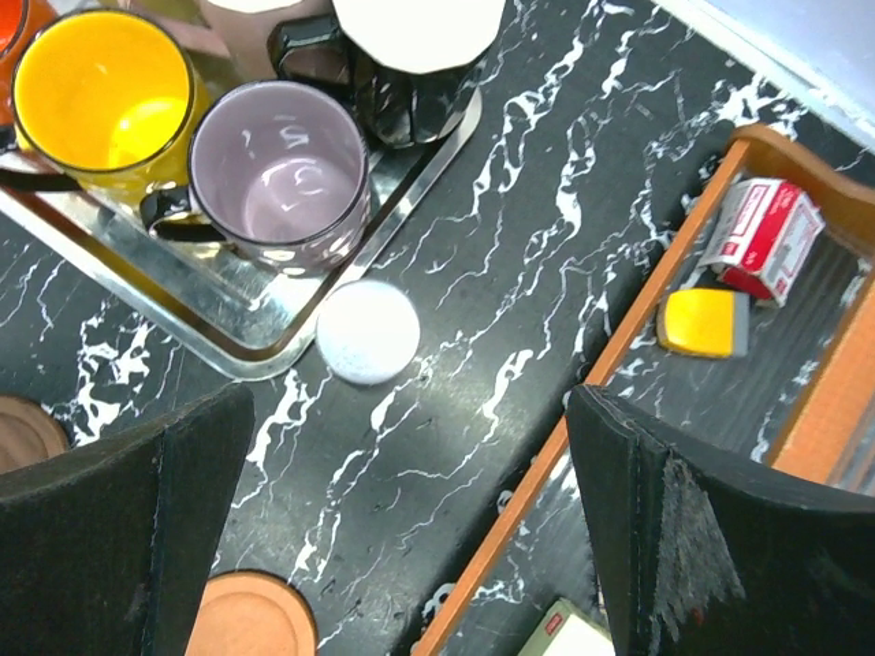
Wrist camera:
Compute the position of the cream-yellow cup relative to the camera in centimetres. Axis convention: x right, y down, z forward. [-19.5, -14.0, 31.7]
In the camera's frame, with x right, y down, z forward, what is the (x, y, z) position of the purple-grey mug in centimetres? [-10.4, -9.4, 34.7]
